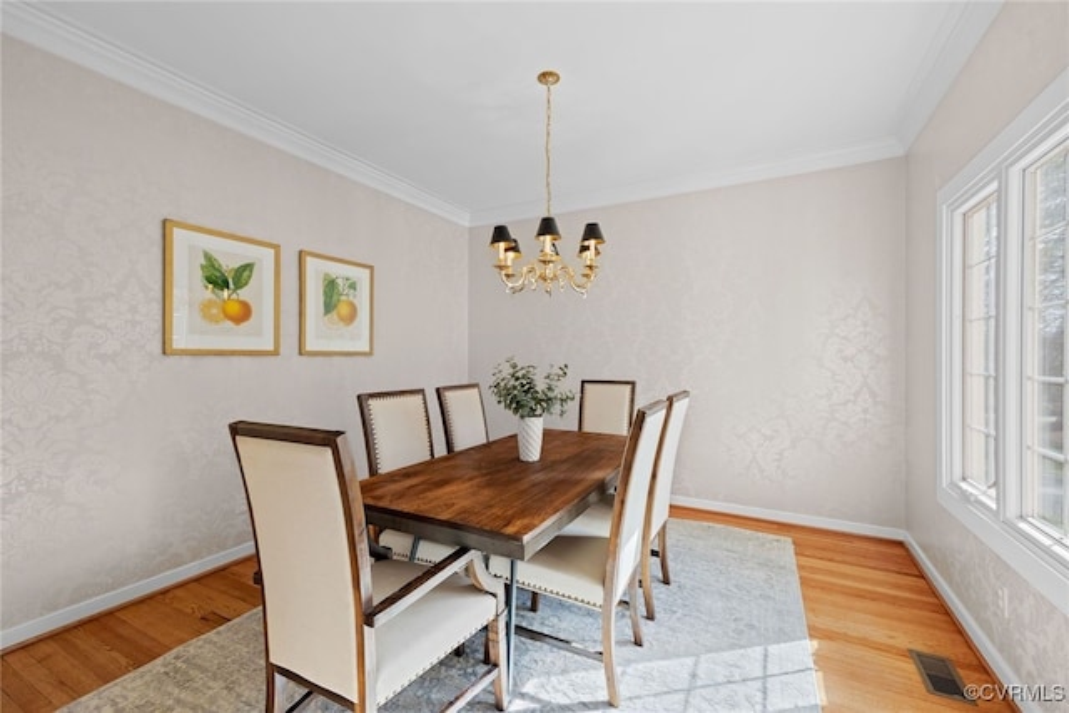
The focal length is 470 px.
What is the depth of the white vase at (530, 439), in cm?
231.4
